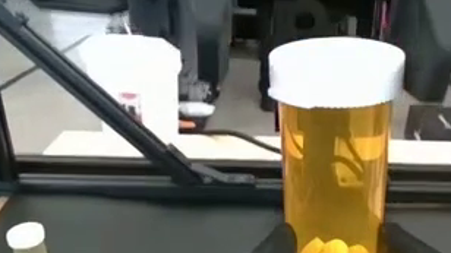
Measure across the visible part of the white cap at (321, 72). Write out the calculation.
Physical size ~ 2.7 cm
Opposite edges: (270, 72), (403, 72)
Size in pixels = 403 - 270 = 133 px
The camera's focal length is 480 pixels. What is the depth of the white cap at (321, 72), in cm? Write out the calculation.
Distance from the camera = focal length * physical size / size in pixels = 480 * 2.7 / 133 = 9.7 cm
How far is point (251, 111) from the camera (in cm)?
282.4
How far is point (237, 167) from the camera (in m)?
0.59
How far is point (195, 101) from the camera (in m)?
2.69
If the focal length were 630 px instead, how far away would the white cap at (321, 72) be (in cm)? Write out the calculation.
Distance from the camera = focal length * physical size / size in pixels = 630 * 2.7 / 133 = 12.8 cm
